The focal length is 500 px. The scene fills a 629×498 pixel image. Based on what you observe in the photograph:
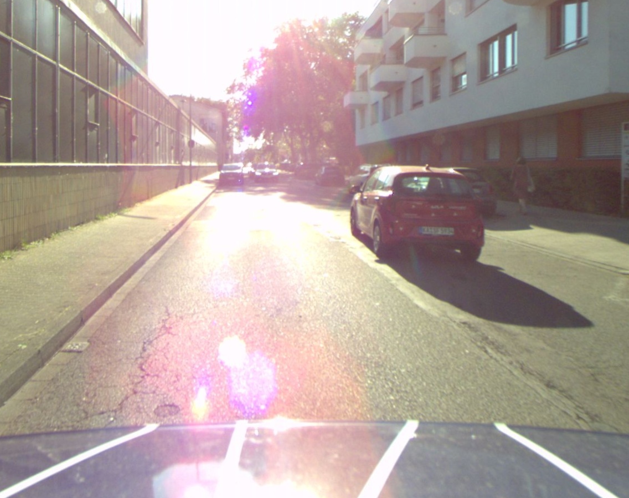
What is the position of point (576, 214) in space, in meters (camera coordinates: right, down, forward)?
(7.29, -1.09, 15.62)

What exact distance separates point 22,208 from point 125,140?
7.94 meters

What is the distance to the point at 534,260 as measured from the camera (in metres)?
10.7

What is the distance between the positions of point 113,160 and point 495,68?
46.5 ft

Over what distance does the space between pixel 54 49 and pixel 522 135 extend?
1737 cm

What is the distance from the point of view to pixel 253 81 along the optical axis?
220 ft

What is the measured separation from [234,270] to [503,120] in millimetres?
13214

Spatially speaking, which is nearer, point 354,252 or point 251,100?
point 354,252

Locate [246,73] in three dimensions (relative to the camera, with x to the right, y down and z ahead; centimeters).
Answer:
(-996, -2482, 6820)

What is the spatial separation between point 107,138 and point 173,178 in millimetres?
12464

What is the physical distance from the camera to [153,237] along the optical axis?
10.4m

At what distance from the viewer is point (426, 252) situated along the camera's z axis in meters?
7.24

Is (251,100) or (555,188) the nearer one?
(555,188)

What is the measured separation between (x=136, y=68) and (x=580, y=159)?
14.6m

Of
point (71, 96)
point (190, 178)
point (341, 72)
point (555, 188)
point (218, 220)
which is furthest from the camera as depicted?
point (341, 72)

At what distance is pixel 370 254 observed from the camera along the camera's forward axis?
28.7 feet

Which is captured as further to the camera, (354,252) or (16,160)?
(354,252)

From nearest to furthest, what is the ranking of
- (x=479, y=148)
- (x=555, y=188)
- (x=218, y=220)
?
(x=218, y=220) < (x=555, y=188) < (x=479, y=148)

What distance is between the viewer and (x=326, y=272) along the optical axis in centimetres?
866

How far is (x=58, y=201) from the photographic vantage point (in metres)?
8.97

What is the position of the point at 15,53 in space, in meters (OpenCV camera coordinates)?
(-4.74, -3.04, 7.03)

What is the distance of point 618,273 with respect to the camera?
9705 mm

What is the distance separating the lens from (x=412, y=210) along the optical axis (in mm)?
7212
